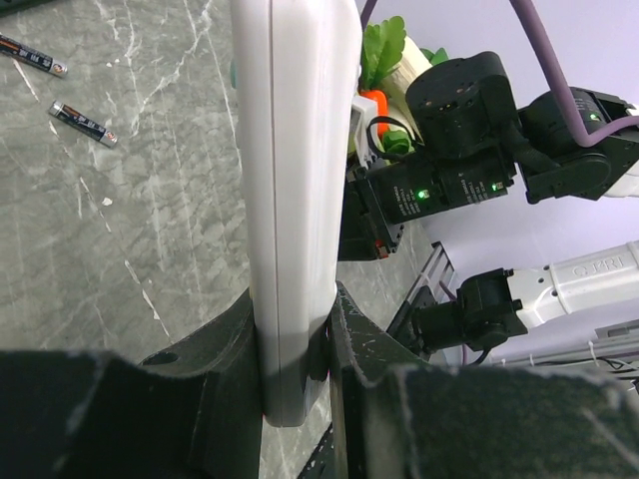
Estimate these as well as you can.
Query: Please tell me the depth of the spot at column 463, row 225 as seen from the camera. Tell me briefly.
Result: Around 791 mm.
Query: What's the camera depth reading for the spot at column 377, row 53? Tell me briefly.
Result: 520 mm.
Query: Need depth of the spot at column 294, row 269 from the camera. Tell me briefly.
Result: About 87 mm.
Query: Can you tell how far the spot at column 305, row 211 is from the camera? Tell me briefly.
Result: Depth: 78 mm.
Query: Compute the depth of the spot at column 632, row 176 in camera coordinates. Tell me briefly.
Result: 293 mm or so.
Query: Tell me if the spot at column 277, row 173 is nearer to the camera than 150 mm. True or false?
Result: true
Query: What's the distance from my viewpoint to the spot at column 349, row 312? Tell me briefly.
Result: I'd say 109 mm.
